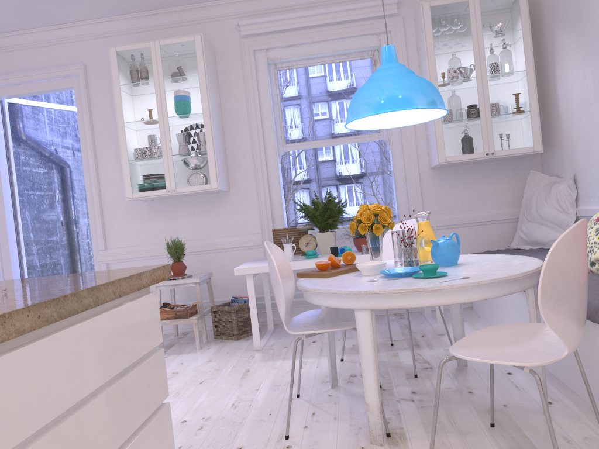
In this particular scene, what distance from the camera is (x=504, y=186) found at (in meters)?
4.50

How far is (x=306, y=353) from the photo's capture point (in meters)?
3.55

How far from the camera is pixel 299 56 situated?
184 inches

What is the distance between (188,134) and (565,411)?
3357 mm

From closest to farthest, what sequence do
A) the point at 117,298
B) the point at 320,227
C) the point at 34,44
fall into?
the point at 117,298, the point at 320,227, the point at 34,44

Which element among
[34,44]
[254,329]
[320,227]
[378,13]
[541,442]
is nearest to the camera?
[541,442]

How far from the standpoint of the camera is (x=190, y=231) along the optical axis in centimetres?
478

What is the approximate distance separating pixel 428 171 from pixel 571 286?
3.12 m

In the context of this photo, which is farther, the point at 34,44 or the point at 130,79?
the point at 34,44

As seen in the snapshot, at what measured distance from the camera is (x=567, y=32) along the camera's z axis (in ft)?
12.2

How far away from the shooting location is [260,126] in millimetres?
4689

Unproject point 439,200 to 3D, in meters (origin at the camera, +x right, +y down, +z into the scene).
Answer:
(1.23, -0.21, 4.56)

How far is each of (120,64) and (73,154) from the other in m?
1.83

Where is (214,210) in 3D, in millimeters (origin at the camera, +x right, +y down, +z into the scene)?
(-779, -131, 4751)

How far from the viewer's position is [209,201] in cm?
475

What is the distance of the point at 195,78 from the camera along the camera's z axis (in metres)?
4.33

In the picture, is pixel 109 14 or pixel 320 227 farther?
pixel 109 14

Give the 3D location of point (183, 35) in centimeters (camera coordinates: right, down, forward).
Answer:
(-105, -173, 473)

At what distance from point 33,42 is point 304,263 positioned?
3418mm

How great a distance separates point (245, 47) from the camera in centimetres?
468

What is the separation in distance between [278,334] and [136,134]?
206cm

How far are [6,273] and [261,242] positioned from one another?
253cm

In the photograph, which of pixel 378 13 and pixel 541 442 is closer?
pixel 541 442
